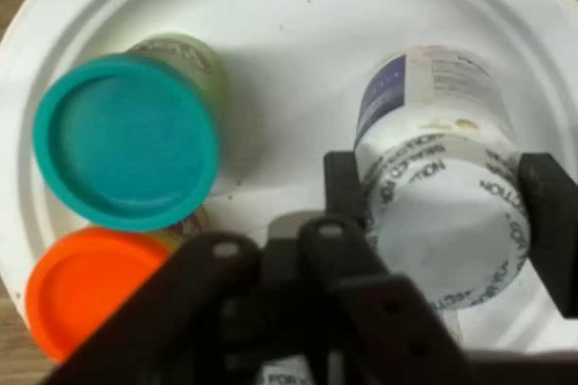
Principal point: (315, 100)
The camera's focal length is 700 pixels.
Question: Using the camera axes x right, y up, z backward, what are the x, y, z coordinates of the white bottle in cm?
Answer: (2.9, -1.6, -15.3)

